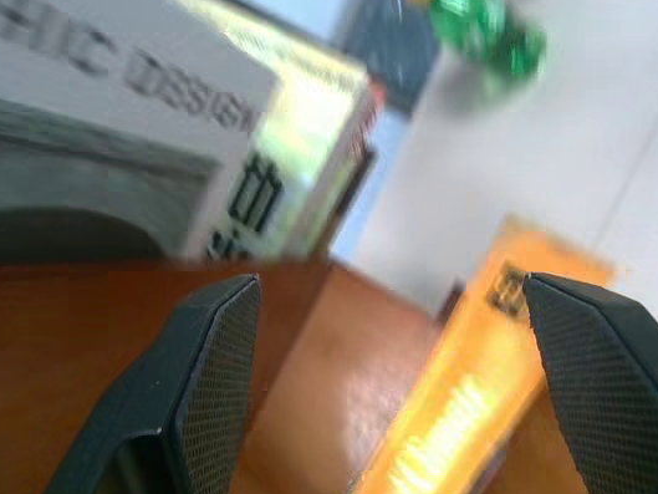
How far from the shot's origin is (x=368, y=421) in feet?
1.010

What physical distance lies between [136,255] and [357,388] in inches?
7.09

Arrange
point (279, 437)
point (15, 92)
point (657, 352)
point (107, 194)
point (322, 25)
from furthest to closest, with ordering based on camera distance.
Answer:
point (322, 25) → point (279, 437) → point (107, 194) → point (15, 92) → point (657, 352)

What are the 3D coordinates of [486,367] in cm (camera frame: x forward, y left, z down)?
(12.6, -4.1, 3.1)

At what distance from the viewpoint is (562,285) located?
0.291 ft

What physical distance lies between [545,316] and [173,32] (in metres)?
0.121

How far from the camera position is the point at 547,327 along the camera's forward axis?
0.093m

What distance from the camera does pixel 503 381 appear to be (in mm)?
125

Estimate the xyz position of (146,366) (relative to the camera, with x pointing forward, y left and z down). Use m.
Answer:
(0.070, 0.026, 0.017)

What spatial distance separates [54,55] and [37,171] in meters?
0.031

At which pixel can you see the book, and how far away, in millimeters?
(447, 452), 136 millimeters

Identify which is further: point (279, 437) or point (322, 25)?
point (322, 25)

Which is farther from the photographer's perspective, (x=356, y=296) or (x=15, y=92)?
(x=356, y=296)

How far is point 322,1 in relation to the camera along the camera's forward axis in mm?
777

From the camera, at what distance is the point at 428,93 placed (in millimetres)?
643

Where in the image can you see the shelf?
(86, 326)

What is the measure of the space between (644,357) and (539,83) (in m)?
0.459

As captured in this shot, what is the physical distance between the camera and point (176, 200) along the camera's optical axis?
0.184 metres

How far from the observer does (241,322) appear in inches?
3.57
